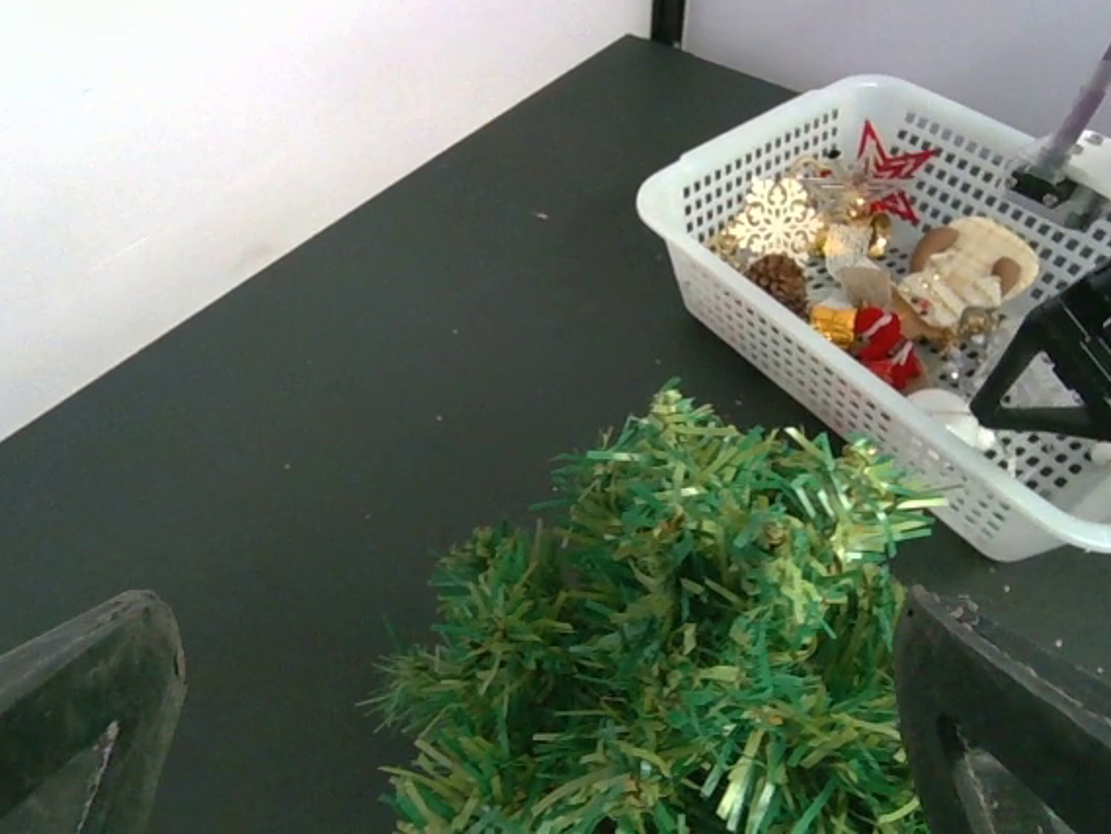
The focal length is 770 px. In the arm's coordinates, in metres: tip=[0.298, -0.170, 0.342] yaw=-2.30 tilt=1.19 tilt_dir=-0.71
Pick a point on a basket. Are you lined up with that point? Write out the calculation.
Basket: pixel (1029, 497)
Spot straight below the gripper: (565, 805)
Offset right in the picture ≈ 0.214 m
Offset up in the picture ≈ 0.158 m
Picture right, in the arm's axes = (cos(yaw), sin(yaw)) = (cos(-2.30), sin(-2.30)) = (-0.666, -0.746)
Picture up, in the arm's axes = (-sin(yaw), cos(yaw)) = (0.746, -0.666)
Move = offset right × picture right + offset up × picture up = 0.214 × (-0.666, -0.746) + 0.158 × (0.746, -0.666) = (-0.025, -0.265) m
New position = tip + move = (0.298, -0.170) + (-0.025, -0.265) = (0.273, -0.435) m
Length of the move = √((-0.025)² + (-0.265)²) = 0.266 m
Lined up (within 0.02 m)? 0.266 ≥ 0.02, so no
